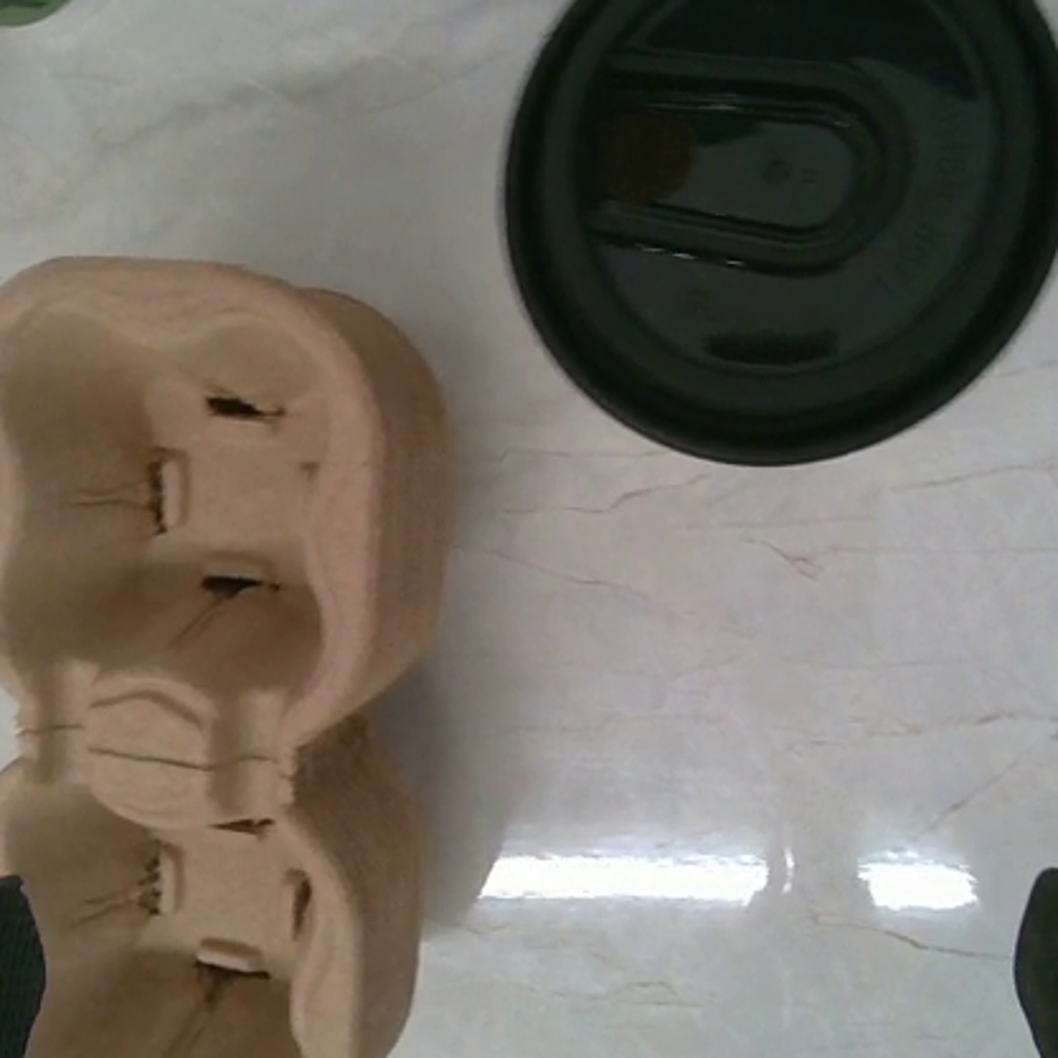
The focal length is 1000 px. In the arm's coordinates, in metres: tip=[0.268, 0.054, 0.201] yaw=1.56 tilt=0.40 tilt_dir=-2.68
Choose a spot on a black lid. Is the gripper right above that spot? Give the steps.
Black lid: pixel (790, 183)
Where the gripper would land: (653, 608)
Error right in the picture ≈ 0.027 m
Error up in the picture ≈ 0.083 m
Picture right, in the arm's axes = (cos(yaw), sin(yaw)) = (cos(1.56), sin(1.56)) = (0.011, 1.000)
Picture up, in the arm's axes = (-sin(yaw), cos(yaw)) = (-1.000, 0.011)
Move = error right × picture right + error up × picture up = 0.027 × (0.011, 1.000) + 0.083 × (-1.000, 0.011) = (-0.083, 0.028) m
New position = tip + move = (0.268, 0.054) + (-0.083, 0.028) = (0.185, 0.082) m
Distance to move = √((-0.083)² + 0.028²) = 0.088 m
Lined up (within 0.02 m)? 0.088 ≥ 0.02, so no
